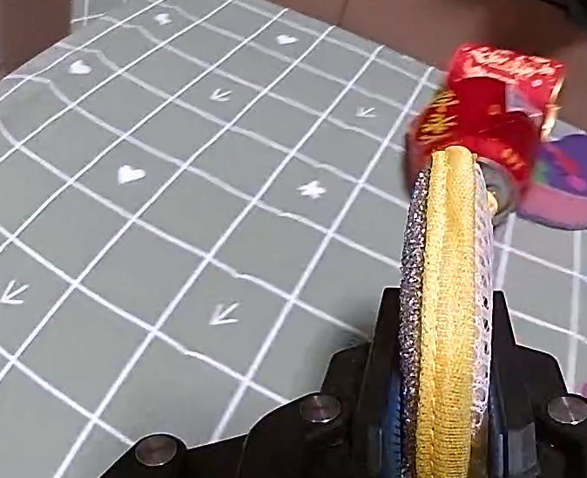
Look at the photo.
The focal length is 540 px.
- I need to know which of pixel (452,344) and pixel (366,194) is farther from the camera.
- Pixel (366,194) is farther.
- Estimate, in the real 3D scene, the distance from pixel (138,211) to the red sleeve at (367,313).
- I don't see a red sleeve.
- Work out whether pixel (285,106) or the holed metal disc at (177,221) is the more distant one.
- I can't find the holed metal disc in this picture.
- Locate the green grid table with one point.
- (91,229)
